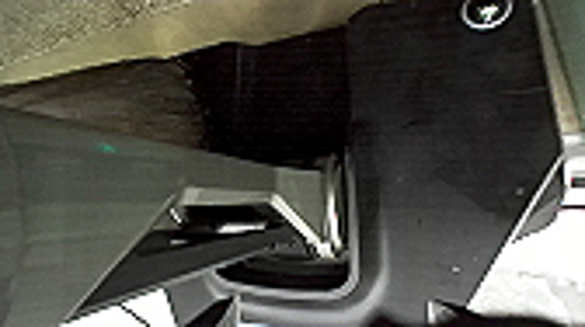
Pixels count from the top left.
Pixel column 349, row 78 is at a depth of 43.1 centimeters.
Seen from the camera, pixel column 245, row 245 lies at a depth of 23.5 centimeters.
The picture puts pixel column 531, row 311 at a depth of 60.5 centimeters.
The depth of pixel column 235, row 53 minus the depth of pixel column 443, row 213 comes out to 17.7 centimeters.
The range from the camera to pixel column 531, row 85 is 35.1 centimeters.
